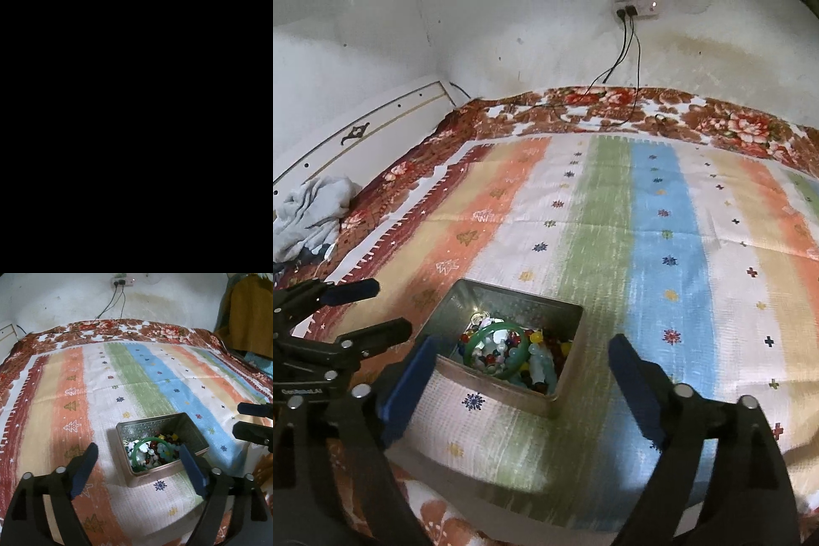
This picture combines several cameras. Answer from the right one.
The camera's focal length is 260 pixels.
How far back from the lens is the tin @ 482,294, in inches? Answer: Around 11.1 in.
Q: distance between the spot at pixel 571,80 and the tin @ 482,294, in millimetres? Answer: approx 1093 mm
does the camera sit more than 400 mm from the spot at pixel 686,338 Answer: no
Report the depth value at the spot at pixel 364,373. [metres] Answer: Maybe 0.259 m.
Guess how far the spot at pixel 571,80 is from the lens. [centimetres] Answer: Somewhere near 90.8 cm.
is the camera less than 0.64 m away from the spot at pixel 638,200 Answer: yes
